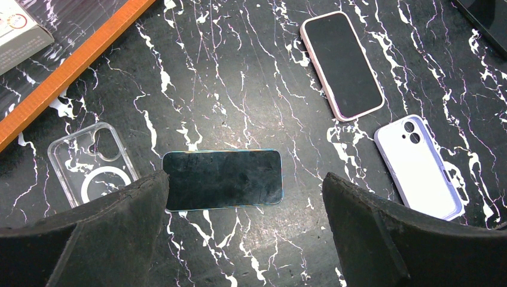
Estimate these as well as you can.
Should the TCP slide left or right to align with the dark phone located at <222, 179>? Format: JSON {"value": "left"}
